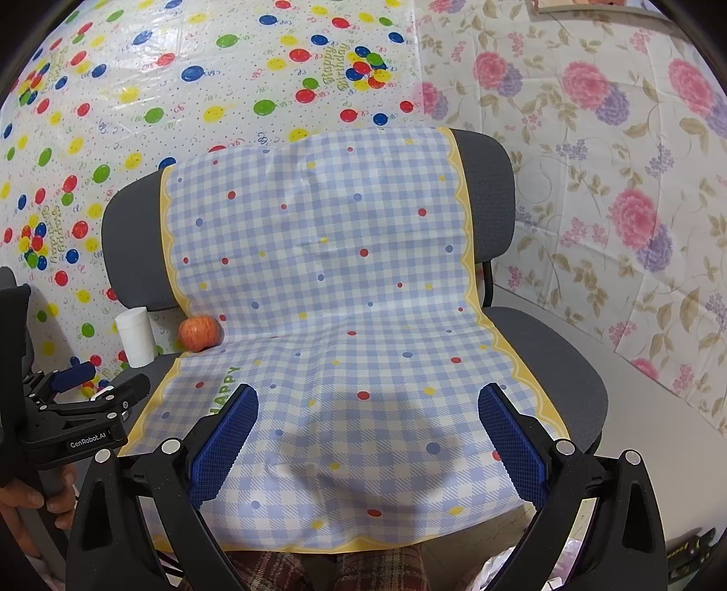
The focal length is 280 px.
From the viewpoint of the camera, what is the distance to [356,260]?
1.635 ft

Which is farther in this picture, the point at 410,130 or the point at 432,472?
the point at 410,130

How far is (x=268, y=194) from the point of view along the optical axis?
43.0 centimetres

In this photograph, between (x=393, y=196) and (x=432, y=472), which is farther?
(x=393, y=196)

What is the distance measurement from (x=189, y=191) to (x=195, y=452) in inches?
20.17

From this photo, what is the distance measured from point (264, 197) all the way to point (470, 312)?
431mm

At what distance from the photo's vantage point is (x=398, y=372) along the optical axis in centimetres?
38.0

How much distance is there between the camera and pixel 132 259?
1.349ft

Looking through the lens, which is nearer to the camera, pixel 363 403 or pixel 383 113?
pixel 363 403

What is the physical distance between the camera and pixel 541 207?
508mm

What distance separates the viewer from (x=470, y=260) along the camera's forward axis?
514 millimetres

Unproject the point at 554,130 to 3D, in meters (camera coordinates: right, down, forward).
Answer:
(0.394, -0.376, 0.398)

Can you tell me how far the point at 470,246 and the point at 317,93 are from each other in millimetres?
537

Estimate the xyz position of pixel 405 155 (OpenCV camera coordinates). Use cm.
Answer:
(7.1, -28.4, 45.7)

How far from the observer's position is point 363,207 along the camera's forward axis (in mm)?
467

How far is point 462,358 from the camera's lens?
0.397 metres

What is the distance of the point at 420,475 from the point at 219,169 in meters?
0.551
